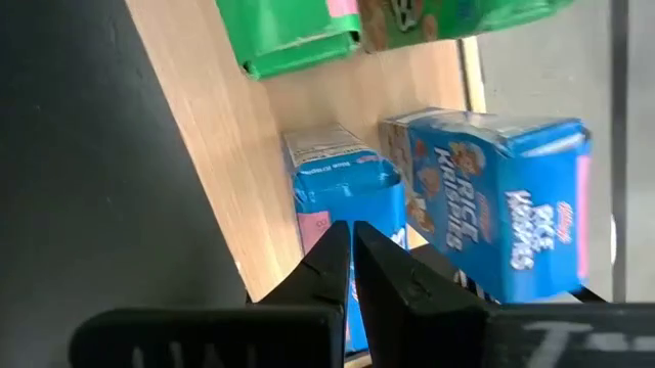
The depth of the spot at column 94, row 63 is 23.2 cm.
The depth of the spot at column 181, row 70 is 20.5 cm.
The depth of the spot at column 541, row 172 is 12.2 cm.
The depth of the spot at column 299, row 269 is 7.3 cm.
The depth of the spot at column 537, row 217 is 12.7 cm.
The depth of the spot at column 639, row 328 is 3.5 cm.
